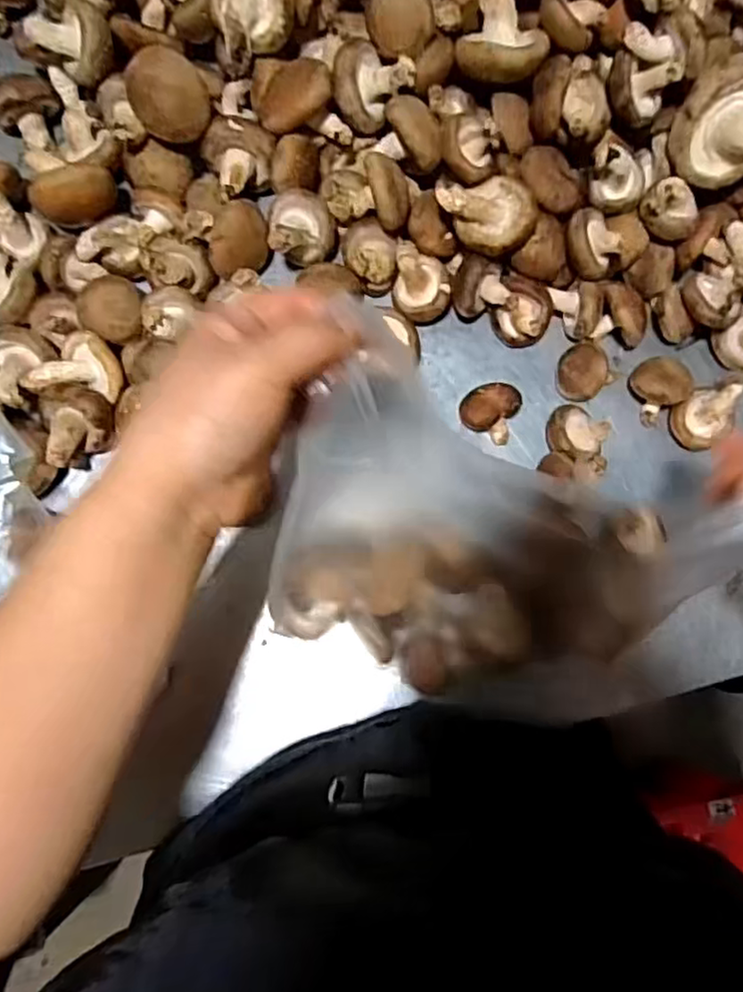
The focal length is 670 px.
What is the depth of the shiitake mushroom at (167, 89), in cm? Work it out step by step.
Opposite edges: (167, 47), (167, 143)
True span ≈ 6.0 cm
Span in the image = 143 - 47 = 96 px
Distance = focal length · true span / span in the image = 670 · 6.0 / 96 = 41.9 cm
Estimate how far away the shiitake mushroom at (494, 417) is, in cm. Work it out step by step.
Opposite edges: (513, 385), (492, 442)
True span ≈ 4.3 cm
Span in the image = √((513 - 492)² + (442 - 385)²) = 61 px
Distance = focal length · true span / span in the image = 670 · 4.3 / 61 = 47.2 cm
